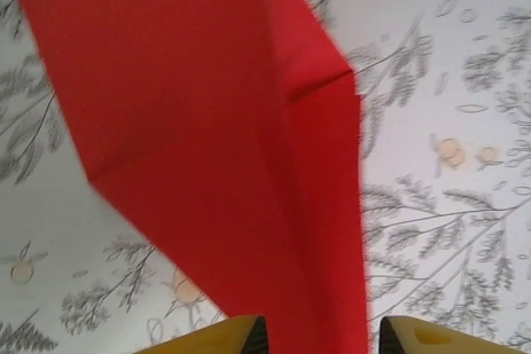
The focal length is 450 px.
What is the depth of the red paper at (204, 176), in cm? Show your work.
Physical size ≈ 10.7 cm
Edges: (119, 210), (358, 118)
Apparent size = √((358 − 119)² + (210 − 118)²) = 256 px
Depth = focal length × physical size ÷ apparent size = 450 × 10.7 ÷ 256 = 18.8 cm
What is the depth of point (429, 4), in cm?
19.9
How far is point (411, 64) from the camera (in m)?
0.199
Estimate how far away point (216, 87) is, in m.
0.179
